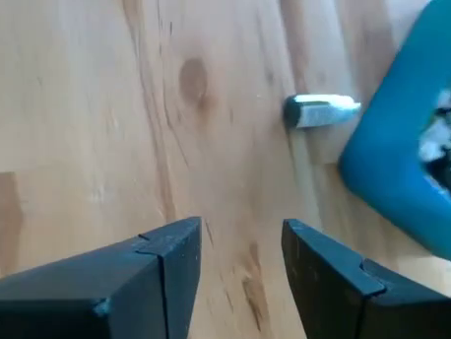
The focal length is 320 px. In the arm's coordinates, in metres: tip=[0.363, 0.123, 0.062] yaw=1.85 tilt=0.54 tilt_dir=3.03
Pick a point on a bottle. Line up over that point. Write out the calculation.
Bottle: at (313, 110)
Going straight down, the gripper lands at: (206, 225)
Offset right in the image: about 0.059 m
Offset up in the image: about 0.065 m
Image right, in the arm's axes = (cos(yaw), sin(yaw)) = (cos(1.85), sin(1.85)) = (-0.276, 0.961)
Image up, in the arm's axes = (-sin(yaw), cos(yaw)) = (-0.961, -0.276)
Move = offset right * image right + offset up * image up = 0.059 * (-0.276, 0.961) + 0.065 * (-0.961, -0.276) = (-0.079, 0.039) m
Goal = tip + move = (0.363, 0.123) + (-0.079, 0.039) = (0.284, 0.162) m
Distance to move = sqrt((-0.079)^2 + 0.039^2) = 0.088 m
Lined up already (within 0.02 m)? 0.088 >= 0.02, so no
